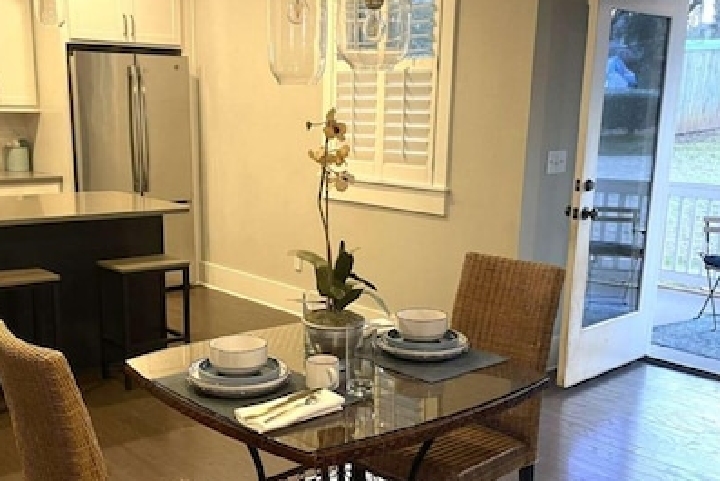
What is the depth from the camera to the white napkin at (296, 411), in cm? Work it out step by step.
Edge pixels: (240, 423), (342, 395)
Actual size across the view: about 24.9 cm
Apparent size = sqrt((342 - 240)^2 + (423 - 395)^2) = 106 px
Focal length: about 850 px
Distance = focal length * actual size / apparent size = 850 * 24.9 / 106 = 199.7 cm
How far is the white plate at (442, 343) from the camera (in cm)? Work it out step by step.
Edge pixels: (387, 338), (468, 340)
Actual size across the view: about 23.4 cm
Apparent size = sqrt((468 - 387)^2 + (340 - 338)^2) = 81 px
Distance = focal length * actual size / apparent size = 850 * 23.4 / 81 = 245.6 cm
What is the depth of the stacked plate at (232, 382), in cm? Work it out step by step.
Edge pixels: (186, 377), (290, 376)
Actual size across the view: about 26.5 cm
Apparent size = sqrt((290 - 186)^2 + (377 - 376)^2) = 104 px
Distance = focal length * actual size / apparent size = 850 * 26.5 / 104 = 216.6 cm
